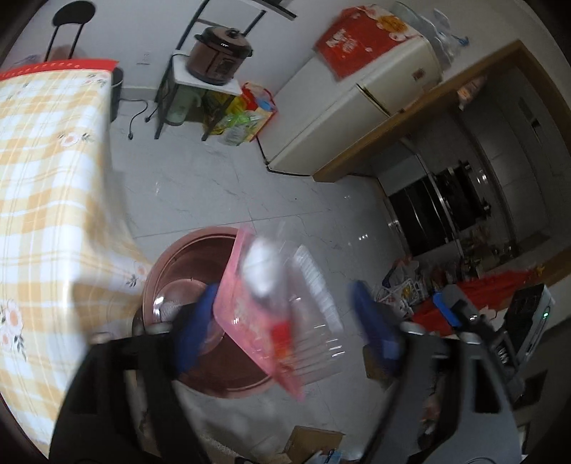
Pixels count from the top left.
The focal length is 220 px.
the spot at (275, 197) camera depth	5 feet
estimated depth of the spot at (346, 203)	7 feet
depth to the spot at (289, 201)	5 feet
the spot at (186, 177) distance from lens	4 feet
